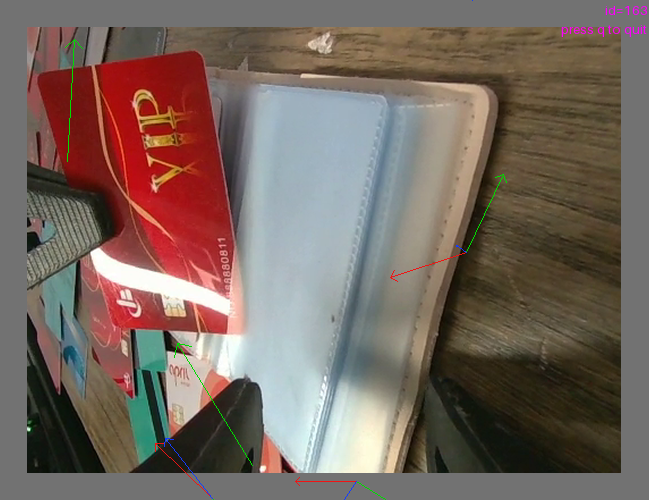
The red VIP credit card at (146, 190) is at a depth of 13.7 centimetres.
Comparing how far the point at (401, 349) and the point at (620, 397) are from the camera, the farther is the point at (401, 349).
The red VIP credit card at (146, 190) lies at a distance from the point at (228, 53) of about 5.6 centimetres.
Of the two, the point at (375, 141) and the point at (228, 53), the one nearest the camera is the point at (375, 141).
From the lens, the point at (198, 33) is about 16.7 centimetres away.
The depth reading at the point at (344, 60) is 11.2 centimetres.
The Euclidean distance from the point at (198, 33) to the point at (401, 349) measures 14.1 centimetres.
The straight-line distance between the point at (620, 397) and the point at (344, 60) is 9.4 centimetres.
